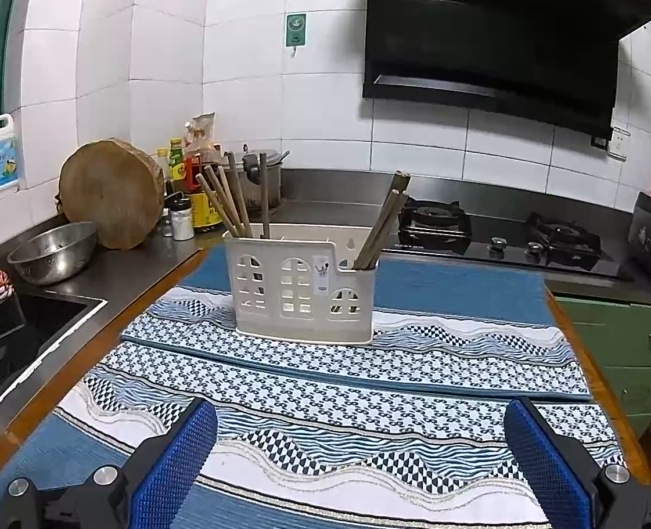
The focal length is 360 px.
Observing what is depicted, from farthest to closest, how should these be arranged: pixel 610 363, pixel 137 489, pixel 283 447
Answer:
1. pixel 610 363
2. pixel 283 447
3. pixel 137 489

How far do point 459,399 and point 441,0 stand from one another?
115.3cm

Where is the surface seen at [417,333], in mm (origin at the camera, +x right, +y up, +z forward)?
(128, -96, 483)

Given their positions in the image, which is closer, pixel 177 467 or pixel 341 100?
pixel 177 467

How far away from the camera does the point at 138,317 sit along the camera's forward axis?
518mm

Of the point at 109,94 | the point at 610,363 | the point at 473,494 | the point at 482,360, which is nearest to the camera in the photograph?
the point at 473,494

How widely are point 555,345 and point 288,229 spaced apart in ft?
1.378

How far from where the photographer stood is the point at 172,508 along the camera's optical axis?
0.232 feet

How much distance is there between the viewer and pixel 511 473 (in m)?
0.262

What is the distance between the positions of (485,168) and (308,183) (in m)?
0.638

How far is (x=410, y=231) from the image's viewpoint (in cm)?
96.8

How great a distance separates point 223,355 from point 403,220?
2.286 feet

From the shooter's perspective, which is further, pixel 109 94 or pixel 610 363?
pixel 109 94

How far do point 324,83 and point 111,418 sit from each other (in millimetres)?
1170

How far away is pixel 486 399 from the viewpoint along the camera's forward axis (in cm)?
35.8

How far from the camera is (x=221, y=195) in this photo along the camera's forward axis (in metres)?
0.420

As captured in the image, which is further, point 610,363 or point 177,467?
point 610,363

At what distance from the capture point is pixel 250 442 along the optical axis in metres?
0.319

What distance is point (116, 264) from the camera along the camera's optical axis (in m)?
0.793

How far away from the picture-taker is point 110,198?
0.823 meters

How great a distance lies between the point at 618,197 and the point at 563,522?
1.501m

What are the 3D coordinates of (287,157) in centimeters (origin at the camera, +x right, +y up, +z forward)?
(-14.5, 39.4, 127.7)

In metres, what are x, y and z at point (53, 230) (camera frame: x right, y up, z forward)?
(-0.805, 0.124, 0.830)
